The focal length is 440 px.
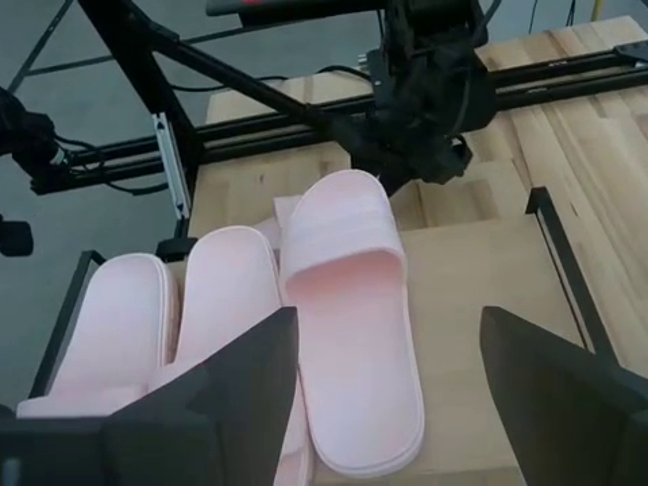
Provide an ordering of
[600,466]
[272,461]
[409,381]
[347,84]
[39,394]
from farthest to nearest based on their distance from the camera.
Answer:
[347,84] → [39,394] → [409,381] → [272,461] → [600,466]

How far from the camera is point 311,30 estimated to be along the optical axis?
2550 millimetres

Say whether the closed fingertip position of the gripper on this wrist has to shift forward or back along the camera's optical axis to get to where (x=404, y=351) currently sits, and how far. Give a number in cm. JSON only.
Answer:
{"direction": "forward", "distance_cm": 19.5}

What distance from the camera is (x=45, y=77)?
114.72 inches

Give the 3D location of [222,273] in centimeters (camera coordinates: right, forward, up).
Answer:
(-8.3, 36.8, -2.5)

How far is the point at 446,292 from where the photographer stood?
1.146 ft

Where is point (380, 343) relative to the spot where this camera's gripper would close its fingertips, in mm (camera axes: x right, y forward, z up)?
(22, 202, -52)

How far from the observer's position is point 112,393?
29.4 centimetres

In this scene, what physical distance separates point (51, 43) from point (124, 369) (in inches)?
143.66

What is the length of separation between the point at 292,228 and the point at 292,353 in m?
0.27

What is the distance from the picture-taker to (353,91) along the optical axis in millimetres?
755

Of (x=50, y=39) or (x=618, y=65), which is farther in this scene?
(x=50, y=39)

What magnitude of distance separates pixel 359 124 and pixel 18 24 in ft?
13.11

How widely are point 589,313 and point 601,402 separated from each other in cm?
26.4

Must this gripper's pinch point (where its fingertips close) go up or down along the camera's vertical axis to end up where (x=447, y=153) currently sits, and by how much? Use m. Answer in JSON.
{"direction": "up", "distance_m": 0.116}

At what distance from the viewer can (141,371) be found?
33.8 cm

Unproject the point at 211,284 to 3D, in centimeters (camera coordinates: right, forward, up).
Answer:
(-9.1, 36.5, -3.4)

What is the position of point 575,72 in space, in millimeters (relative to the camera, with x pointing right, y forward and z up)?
(402, 670, 273)

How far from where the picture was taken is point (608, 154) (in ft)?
1.89

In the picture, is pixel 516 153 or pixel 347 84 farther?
pixel 347 84

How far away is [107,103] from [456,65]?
2.65 metres

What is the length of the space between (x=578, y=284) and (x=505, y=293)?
55mm

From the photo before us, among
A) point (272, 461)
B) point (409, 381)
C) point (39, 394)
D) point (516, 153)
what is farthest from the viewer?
point (516, 153)

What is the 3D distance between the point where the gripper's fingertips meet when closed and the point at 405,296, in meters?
0.23

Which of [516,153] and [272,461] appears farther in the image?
[516,153]

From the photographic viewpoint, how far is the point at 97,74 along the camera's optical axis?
280.4cm

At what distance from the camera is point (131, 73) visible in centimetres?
60.0
